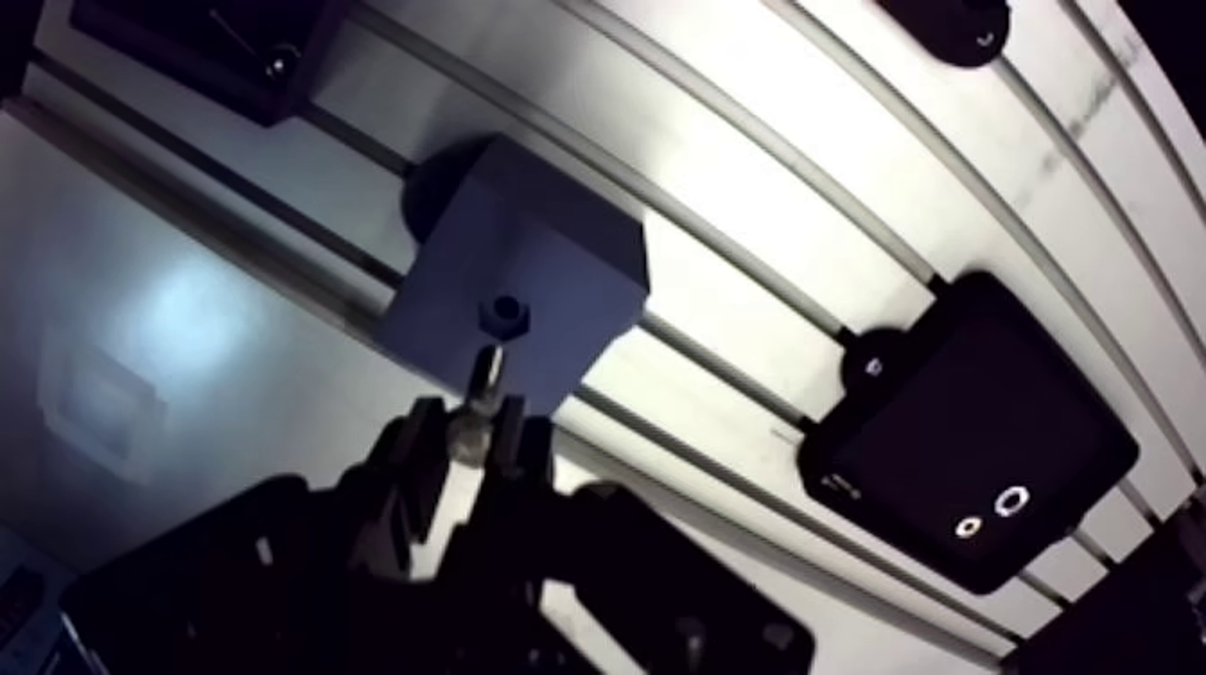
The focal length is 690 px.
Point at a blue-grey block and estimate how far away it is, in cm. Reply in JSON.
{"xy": [530, 239], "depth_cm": 22.6}
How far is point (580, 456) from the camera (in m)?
0.35
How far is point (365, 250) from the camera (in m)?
0.30
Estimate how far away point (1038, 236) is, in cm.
28.7
